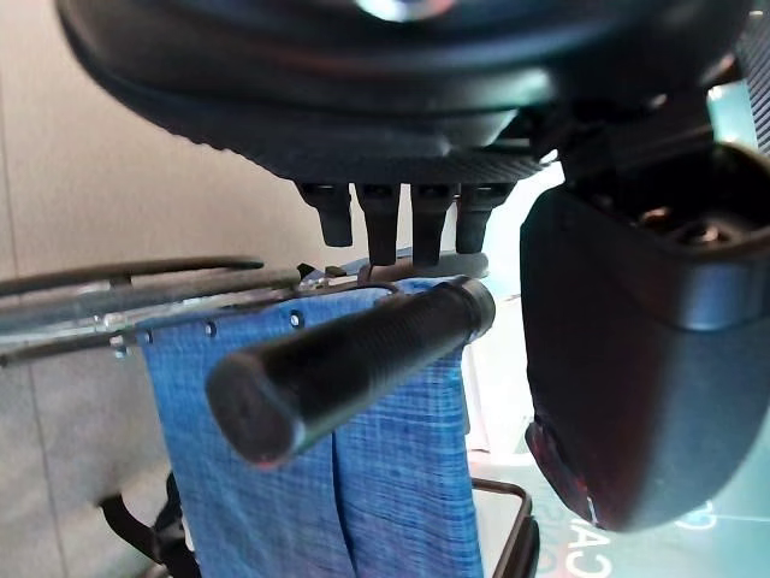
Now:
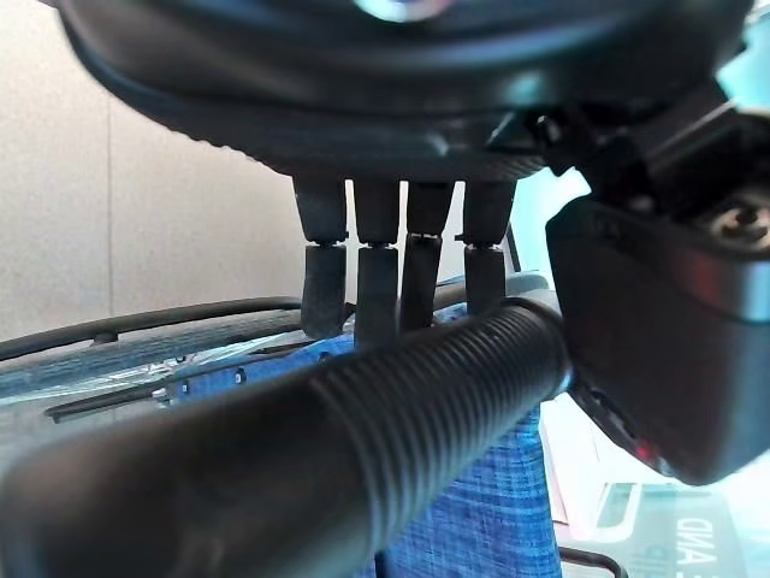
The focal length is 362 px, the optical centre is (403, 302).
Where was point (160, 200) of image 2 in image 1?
[82, 151]
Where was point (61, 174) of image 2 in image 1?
out of view
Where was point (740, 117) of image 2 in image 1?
moved
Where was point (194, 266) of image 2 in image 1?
[127, 225]
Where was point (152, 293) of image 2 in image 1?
[82, 255]
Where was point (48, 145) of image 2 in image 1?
out of view
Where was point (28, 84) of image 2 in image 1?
out of view
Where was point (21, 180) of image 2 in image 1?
out of view
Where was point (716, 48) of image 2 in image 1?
on the gripper
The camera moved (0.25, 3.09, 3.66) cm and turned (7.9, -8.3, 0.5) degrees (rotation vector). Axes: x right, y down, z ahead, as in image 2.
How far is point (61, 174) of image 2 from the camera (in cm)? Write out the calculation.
Same point in image 1: out of view, so can't triangulate
Depth ≈ 58.4 cm
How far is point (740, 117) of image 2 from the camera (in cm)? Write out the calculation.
Same point in image 1: it moved, so can't triangulate
Depth ≈ 4.7 cm
